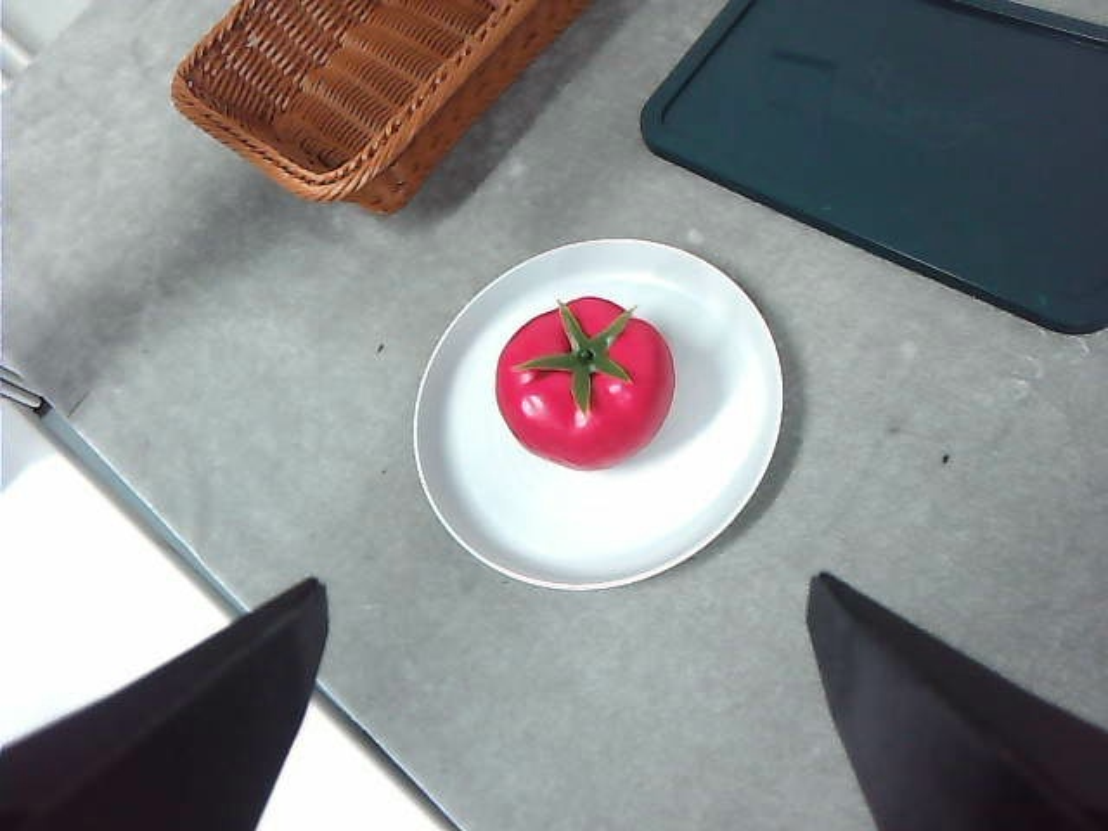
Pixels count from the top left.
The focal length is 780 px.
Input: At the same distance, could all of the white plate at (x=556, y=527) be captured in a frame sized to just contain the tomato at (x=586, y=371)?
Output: no
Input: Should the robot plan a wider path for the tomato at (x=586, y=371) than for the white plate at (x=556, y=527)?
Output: no
